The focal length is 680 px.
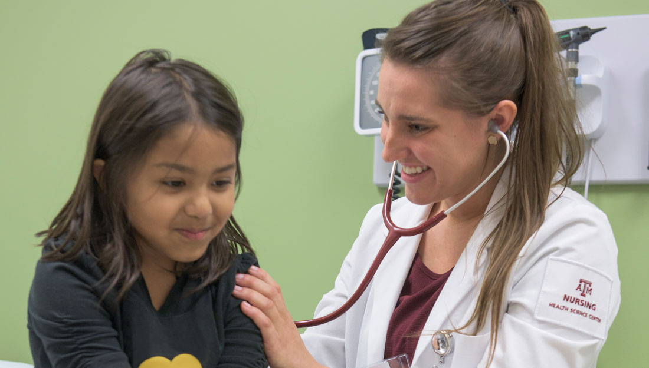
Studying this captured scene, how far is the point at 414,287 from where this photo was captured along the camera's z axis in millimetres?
1377

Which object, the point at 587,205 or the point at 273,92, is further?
the point at 273,92

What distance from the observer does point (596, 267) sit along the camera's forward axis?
115cm

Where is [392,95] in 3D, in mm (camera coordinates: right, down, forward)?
(122, -159, 1210)

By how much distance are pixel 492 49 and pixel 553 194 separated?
311mm

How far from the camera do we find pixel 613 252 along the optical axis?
120 centimetres

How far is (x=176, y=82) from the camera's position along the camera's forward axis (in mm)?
953

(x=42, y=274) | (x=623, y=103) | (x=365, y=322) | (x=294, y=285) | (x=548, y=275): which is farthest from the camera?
(x=294, y=285)

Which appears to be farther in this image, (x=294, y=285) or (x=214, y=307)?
(x=294, y=285)

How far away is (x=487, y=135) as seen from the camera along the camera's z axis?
1241 millimetres

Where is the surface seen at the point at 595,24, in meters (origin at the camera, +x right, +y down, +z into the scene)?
(0.68, -0.40, 1.70)

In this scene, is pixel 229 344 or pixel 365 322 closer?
pixel 229 344

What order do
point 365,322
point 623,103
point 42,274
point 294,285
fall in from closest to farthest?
point 42,274, point 365,322, point 623,103, point 294,285

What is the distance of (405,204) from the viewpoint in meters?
1.56

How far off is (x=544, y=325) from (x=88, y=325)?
2.35 ft

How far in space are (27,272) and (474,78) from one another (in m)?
1.69

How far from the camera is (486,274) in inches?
47.1

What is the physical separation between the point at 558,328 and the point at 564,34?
2.57 ft

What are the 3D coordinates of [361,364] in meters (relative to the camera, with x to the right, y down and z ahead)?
(0.08, 0.36, 1.36)

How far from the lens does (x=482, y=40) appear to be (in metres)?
1.19

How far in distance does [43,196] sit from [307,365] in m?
1.44

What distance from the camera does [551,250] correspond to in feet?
3.82

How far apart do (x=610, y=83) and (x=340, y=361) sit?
949mm
